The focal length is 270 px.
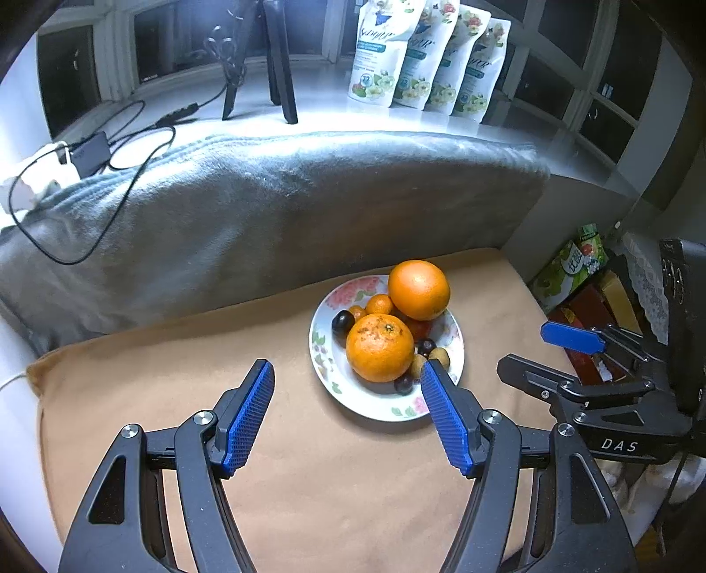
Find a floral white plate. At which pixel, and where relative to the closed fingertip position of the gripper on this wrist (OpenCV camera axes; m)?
[366, 403], offset (0.019, 0.078, 0.129)

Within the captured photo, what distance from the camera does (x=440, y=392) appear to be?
93 millimetres

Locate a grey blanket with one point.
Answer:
(264, 211)

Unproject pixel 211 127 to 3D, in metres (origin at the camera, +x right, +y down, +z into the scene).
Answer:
(-0.164, -0.198, 0.252)

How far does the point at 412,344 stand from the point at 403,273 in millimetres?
78

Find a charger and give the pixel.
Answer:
[88,148]

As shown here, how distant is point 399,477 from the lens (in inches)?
9.16

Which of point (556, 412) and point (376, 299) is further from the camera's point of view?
point (376, 299)

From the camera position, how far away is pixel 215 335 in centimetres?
30.0

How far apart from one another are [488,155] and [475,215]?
95 mm

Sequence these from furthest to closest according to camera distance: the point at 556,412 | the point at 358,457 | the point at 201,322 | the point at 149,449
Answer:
the point at 201,322 → the point at 358,457 → the point at 556,412 → the point at 149,449

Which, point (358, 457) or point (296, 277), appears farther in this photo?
point (296, 277)

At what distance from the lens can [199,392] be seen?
10.24 inches

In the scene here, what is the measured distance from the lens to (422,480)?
23.1 centimetres

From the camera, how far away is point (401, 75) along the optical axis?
1.058ft

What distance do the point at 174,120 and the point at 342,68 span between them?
559 mm

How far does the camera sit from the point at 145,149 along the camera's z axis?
0.218m

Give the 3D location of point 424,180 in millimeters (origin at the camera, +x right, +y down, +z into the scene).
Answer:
(82, -120, 266)

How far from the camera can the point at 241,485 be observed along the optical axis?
21.0 centimetres

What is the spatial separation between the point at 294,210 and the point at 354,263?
12.6 cm
